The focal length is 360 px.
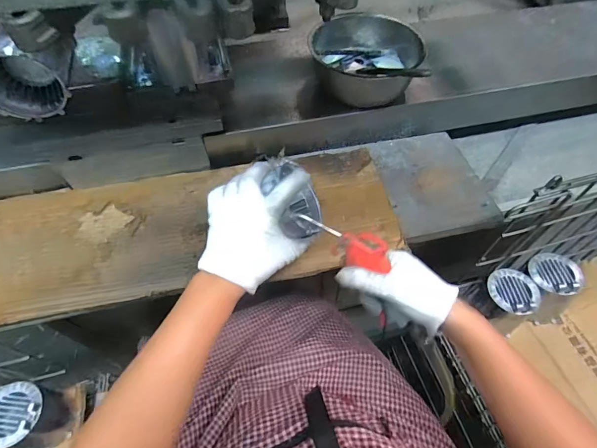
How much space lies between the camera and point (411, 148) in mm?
620

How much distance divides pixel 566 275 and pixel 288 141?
553mm

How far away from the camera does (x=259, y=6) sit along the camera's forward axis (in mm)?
914

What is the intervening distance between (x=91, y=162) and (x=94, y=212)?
0.074 meters

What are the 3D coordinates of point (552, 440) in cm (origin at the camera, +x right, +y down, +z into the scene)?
(23.6, 20.1, 33.4)

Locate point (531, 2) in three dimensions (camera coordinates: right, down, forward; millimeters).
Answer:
(663, -628, 979)

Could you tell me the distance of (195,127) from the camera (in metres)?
0.537

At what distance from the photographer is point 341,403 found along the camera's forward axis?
1.585ft

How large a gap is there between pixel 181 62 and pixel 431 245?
60.8 cm

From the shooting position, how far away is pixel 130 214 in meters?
0.542

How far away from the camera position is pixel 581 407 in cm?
61.0

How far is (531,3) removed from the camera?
97.3 centimetres

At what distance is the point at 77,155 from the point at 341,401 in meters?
0.504

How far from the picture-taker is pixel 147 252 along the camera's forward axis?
1.658ft

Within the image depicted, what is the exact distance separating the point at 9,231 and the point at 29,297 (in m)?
0.116

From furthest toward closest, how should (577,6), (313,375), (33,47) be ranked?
(577,6)
(313,375)
(33,47)

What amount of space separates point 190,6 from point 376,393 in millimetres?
516

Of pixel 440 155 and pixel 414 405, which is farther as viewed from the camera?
pixel 440 155

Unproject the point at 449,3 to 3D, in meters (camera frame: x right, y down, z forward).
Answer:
(0.452, -0.658, 1.032)

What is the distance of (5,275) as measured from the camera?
49.0cm

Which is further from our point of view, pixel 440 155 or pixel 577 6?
pixel 577 6

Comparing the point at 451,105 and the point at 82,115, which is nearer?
the point at 82,115

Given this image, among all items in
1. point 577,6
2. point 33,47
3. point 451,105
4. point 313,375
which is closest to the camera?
point 33,47
